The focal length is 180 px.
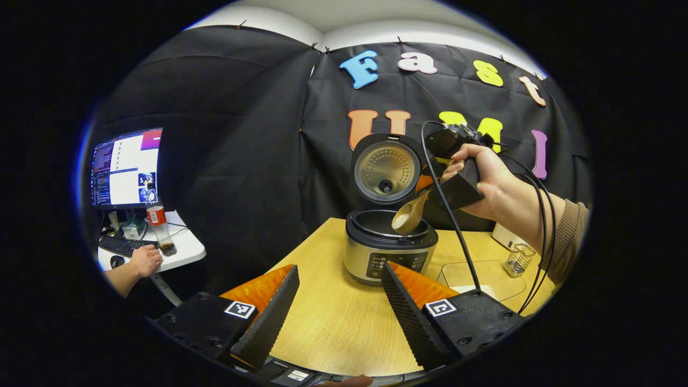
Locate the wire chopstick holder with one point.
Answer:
(518, 260)

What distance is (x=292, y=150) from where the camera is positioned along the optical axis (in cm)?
87.1

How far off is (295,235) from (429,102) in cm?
109.8

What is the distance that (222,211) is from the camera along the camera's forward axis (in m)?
0.649

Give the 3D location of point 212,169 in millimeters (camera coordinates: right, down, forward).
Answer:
(-577, -129, 585)

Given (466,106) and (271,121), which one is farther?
(271,121)

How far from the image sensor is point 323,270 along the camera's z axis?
15.63 inches

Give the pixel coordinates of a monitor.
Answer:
[127, 168]

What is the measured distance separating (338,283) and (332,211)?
61.6 cm

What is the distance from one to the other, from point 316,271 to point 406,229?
0.815 ft

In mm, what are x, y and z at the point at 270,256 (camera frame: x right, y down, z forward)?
(-415, 394, 853)

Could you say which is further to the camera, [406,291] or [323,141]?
[323,141]

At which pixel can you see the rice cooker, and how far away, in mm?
(389, 248), 298 mm

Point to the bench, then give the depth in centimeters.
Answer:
(334, 322), 21.8 centimeters

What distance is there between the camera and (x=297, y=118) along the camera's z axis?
2.791ft

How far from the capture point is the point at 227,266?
669mm

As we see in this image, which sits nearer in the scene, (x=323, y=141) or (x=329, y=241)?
(x=329, y=241)

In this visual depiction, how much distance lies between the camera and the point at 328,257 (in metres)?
0.463

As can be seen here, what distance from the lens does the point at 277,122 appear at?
772 mm

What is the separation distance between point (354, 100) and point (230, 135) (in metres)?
0.669

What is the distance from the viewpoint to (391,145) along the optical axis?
0.426 metres
